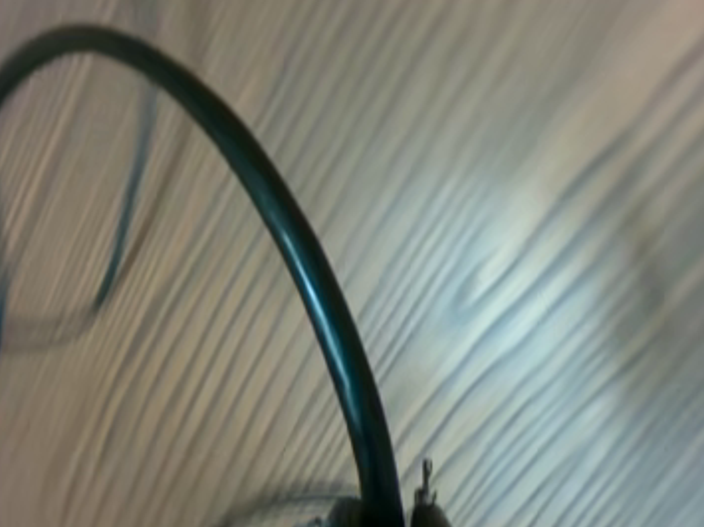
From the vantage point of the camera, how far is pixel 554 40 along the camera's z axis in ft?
0.749

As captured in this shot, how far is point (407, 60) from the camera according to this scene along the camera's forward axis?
0.824ft

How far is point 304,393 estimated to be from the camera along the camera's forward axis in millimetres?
276

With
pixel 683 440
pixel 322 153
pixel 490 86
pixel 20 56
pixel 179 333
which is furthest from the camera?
pixel 20 56

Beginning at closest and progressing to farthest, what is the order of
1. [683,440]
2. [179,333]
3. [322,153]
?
[683,440], [322,153], [179,333]

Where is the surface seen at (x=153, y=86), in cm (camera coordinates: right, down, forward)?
(-8.8, -7.9, 30.0)

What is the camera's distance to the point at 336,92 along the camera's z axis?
0.866ft

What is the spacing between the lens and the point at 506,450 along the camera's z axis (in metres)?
0.241

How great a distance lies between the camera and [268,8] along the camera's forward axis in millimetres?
275

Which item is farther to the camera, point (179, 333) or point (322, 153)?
point (179, 333)

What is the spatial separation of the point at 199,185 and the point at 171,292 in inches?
2.00

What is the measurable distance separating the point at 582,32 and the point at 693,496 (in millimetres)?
169

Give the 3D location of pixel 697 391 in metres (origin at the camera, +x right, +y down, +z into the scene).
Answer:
(0.120, 0.044, 0.212)

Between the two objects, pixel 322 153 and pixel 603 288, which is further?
pixel 322 153

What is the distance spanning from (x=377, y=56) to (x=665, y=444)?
181 millimetres

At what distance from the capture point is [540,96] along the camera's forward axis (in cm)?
23.1

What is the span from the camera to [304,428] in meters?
0.277

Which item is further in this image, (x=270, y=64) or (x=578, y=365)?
(x=270, y=64)

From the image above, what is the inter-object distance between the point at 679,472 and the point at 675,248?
80 mm

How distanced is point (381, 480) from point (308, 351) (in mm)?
187

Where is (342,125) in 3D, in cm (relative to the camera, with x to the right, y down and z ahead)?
(-0.3, -5.5, 26.4)

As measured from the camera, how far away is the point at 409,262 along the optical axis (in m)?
0.254

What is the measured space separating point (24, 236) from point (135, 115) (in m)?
0.091
